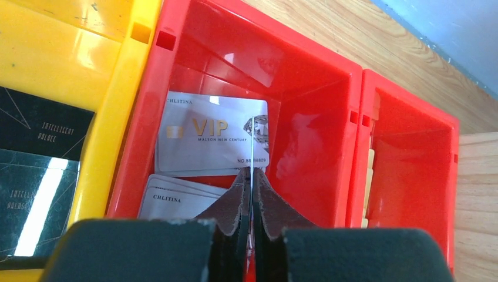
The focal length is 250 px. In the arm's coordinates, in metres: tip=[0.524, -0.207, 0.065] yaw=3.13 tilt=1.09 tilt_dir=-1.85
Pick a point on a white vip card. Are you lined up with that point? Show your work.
White vip card: at (206, 130)
Spot straight below the gripper: (223, 174)
Gap right in the picture ≈ -0.014 m
Gap up in the picture ≈ 0.031 m
Picture right, in the arm's axes = (cos(yaw), sin(yaw)) = (cos(3.13), sin(3.13)) = (-1.000, 0.012)
Picture up, in the arm's axes = (-sin(yaw), cos(yaw)) = (-0.012, -1.000)
Move = gap right · picture right + gap up · picture up = -0.014 · (-1.000, 0.012) + 0.031 · (-0.012, -1.000) = (0.014, -0.031) m
Goal = tip + move = (0.524, -0.207) + (0.014, -0.031) = (0.538, -0.238) m
Length of the move = √(0.014² + (-0.031)²) = 0.034 m
Lined up (within 0.02 m)? 0.034 ≥ 0.02, so no
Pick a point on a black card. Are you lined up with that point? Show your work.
Black card: at (44, 124)
Spot straight below the gripper: (223, 174)
Gap right in the picture ≈ -0.108 m
Gap up in the picture ≈ 0.025 m
Picture right, in the arm's axes = (cos(yaw), sin(yaw)) = (cos(3.13), sin(3.13)) = (-1.000, 0.012)
Picture up, in the arm's axes = (-sin(yaw), cos(yaw)) = (-0.012, -1.000)
Move = gap right · picture right + gap up · picture up = -0.108 · (-1.000, 0.012) + 0.025 · (-0.012, -1.000) = (0.108, -0.026) m
Goal = tip + move = (0.524, -0.207) + (0.108, -0.026) = (0.632, -0.233) m
Length of the move = √(0.108² + (-0.026)²) = 0.111 m
Lined up (within 0.02 m)? 0.111 ≥ 0.02, so no
